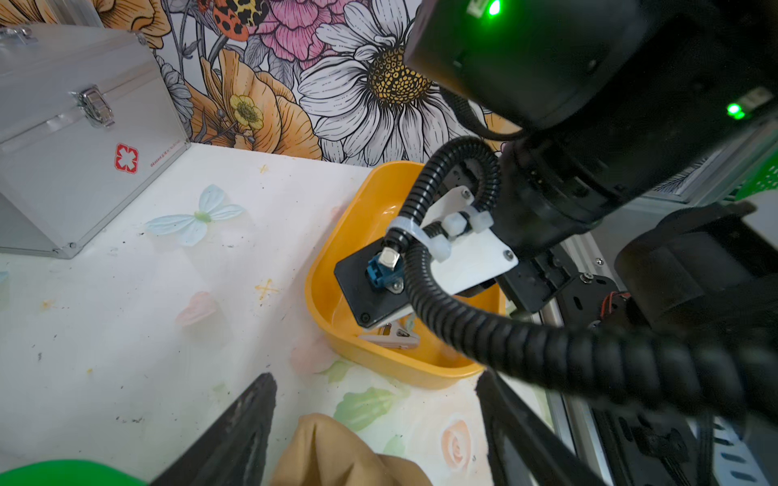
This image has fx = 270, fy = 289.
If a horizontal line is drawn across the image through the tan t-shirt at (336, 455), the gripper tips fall above it.
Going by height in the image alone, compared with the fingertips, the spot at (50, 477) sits lower.
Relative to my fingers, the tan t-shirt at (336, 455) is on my left.
